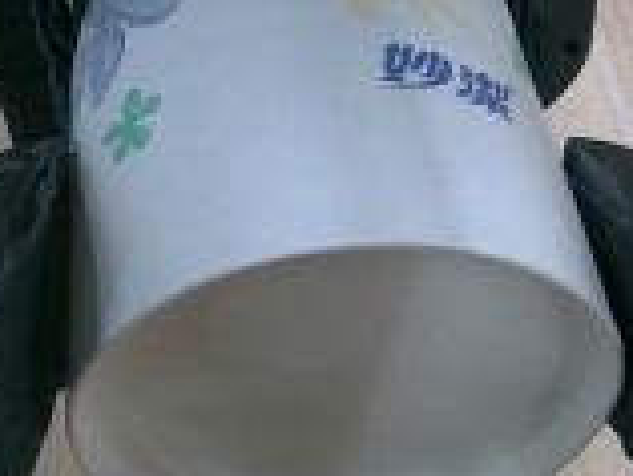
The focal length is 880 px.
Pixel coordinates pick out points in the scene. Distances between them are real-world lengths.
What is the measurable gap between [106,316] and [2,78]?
0.053m

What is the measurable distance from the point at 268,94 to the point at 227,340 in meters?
0.021

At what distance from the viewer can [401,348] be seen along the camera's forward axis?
75 millimetres

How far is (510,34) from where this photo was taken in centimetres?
9.1

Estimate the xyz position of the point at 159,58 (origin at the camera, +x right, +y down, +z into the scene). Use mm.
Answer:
(-15, -17, 80)

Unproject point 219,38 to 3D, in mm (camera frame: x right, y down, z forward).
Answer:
(-9, -18, 78)

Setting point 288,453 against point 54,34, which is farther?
point 54,34

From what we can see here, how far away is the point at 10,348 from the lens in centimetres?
6.8

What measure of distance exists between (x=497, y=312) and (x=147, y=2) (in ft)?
0.145

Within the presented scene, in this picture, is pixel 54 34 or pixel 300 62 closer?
pixel 300 62

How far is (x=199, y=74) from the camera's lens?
0.077 m

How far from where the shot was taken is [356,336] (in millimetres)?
73

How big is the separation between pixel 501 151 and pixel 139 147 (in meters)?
0.032

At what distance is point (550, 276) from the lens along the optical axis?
72mm

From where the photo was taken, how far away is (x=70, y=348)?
0.255 ft

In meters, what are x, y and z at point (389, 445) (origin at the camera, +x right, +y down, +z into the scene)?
(0.006, 0.019, 0.084)

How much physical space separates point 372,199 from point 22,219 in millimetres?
30

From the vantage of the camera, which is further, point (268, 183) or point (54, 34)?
point (54, 34)

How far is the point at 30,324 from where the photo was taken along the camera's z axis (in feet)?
0.239

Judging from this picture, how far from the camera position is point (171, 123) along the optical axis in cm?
7.6

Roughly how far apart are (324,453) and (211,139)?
0.032m
